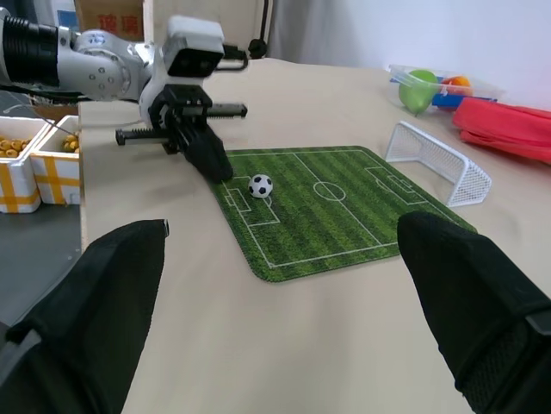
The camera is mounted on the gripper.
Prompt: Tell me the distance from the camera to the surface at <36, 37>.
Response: 30.5 centimeters

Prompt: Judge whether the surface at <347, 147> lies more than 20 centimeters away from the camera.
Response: yep

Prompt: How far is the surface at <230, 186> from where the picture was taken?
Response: 32.8 centimeters

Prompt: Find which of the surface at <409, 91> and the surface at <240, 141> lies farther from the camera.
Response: the surface at <409, 91>

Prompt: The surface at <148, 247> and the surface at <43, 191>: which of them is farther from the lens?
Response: the surface at <43, 191>

